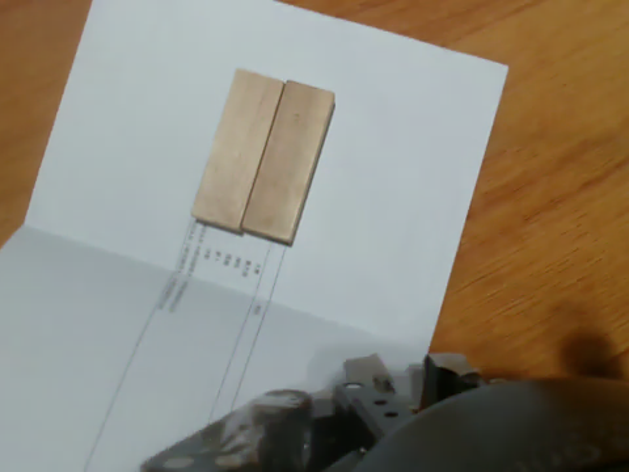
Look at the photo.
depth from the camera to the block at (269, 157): 11.2 in
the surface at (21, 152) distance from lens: 11.8 in
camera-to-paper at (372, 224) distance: 11.5 in
